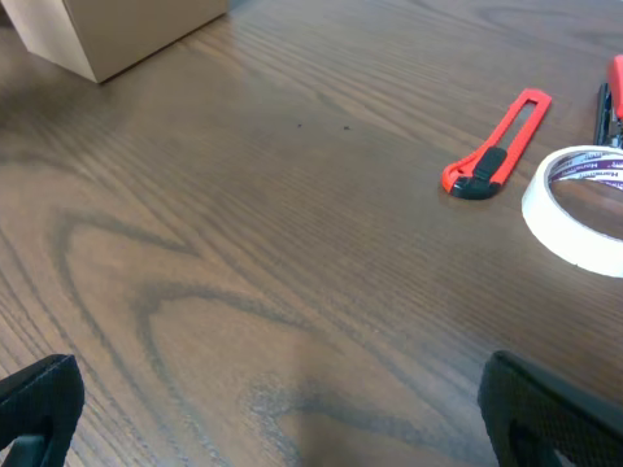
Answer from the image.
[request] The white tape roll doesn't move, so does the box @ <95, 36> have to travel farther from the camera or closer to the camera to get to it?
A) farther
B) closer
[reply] B
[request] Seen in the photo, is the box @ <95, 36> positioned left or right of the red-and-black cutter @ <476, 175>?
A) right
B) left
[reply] B
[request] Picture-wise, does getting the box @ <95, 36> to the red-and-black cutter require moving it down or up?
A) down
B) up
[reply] A
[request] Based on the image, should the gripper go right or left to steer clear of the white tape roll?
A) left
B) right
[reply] A
